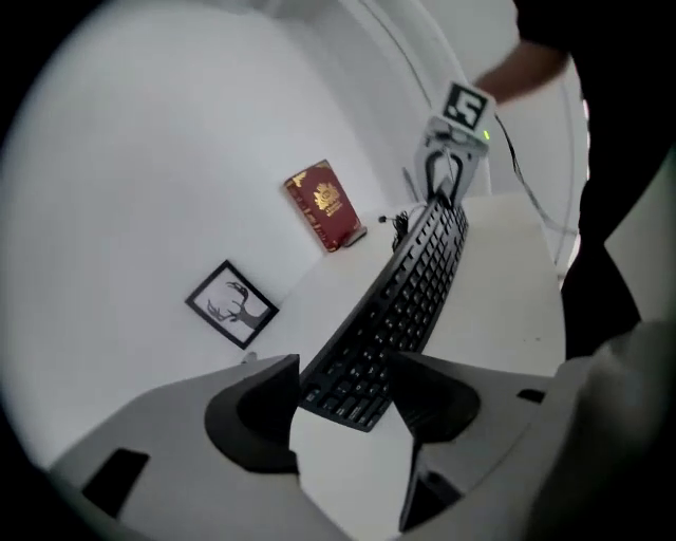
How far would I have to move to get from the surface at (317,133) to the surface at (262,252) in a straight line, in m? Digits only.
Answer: 0.484
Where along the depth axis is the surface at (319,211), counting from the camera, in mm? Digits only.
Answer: 471
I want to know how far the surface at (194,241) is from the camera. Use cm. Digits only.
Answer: 30.0
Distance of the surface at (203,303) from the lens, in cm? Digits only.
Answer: 31.5
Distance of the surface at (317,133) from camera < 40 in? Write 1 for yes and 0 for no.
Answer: 1
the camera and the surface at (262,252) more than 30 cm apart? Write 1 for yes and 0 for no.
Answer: 1
